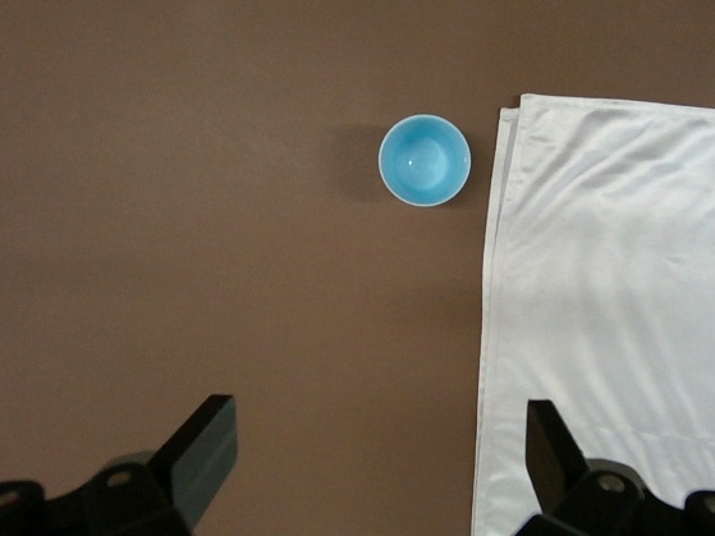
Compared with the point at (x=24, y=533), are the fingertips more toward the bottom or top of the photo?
top
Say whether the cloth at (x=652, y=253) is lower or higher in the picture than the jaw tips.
higher
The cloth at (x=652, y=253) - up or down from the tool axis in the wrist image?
up
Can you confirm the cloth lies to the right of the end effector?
yes
